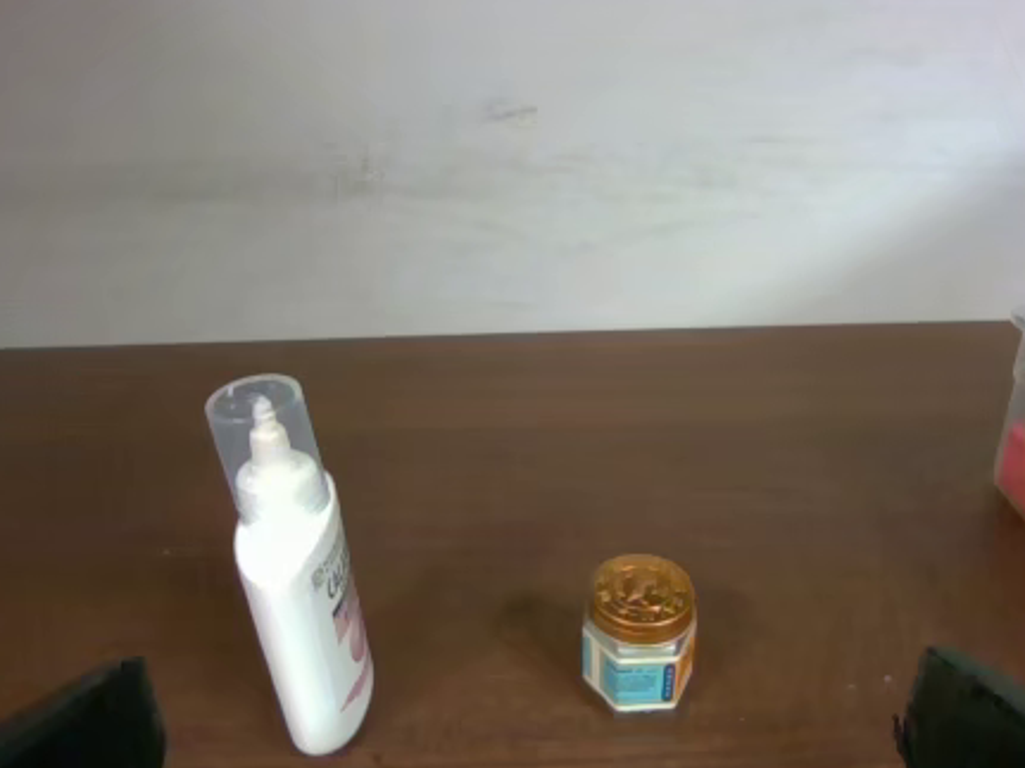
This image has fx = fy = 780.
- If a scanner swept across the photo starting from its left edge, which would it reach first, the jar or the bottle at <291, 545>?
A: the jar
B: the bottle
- B
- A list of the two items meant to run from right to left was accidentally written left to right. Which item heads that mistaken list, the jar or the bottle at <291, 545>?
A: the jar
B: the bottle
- B
